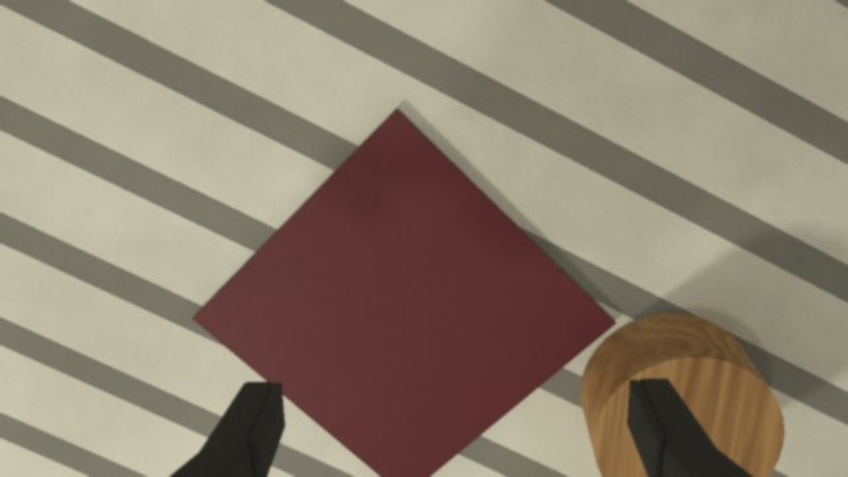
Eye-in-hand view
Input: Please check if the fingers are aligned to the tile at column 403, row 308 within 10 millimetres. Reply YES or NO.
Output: NO
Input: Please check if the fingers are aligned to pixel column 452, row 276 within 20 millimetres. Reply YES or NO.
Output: YES
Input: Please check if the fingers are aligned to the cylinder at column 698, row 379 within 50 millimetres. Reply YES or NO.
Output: NO
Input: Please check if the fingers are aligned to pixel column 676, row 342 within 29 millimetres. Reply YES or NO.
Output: NO
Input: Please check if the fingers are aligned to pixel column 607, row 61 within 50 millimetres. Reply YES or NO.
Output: NO
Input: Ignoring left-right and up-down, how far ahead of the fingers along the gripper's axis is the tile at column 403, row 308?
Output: 0.097 metres
